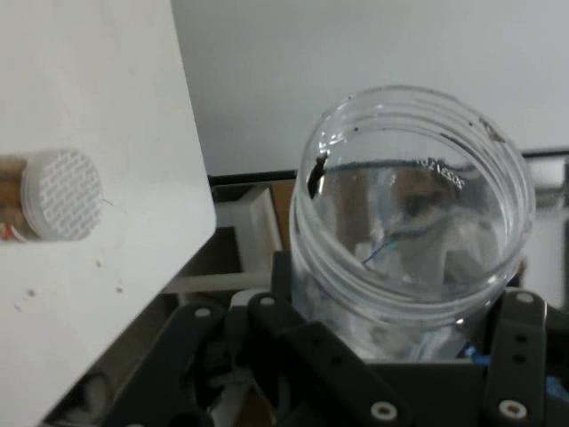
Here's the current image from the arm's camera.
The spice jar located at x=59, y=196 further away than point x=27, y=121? nope
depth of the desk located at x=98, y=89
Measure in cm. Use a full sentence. In this image, the depth of the desk located at x=98, y=89 is roughly 59.9cm.
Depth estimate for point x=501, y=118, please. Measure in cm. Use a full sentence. Relative to the camera, point x=501, y=118 sits at a depth of 103.0cm.
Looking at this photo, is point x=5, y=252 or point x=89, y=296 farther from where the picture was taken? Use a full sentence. In terms of distance to the camera, between point x=5, y=252 and point x=89, y=296 the larger belongs to point x=89, y=296.
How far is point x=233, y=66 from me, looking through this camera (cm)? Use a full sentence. The scene depth at point x=233, y=66 is 111.8cm.
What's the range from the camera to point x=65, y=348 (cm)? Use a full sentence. Point x=65, y=348 is at a depth of 52.7cm.
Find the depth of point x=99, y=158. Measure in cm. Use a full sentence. The scene depth at point x=99, y=158 is 59.4cm.
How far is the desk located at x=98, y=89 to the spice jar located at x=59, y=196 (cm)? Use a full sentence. Measured point to point, the desk located at x=98, y=89 and the spice jar located at x=59, y=196 are 27.2cm apart.
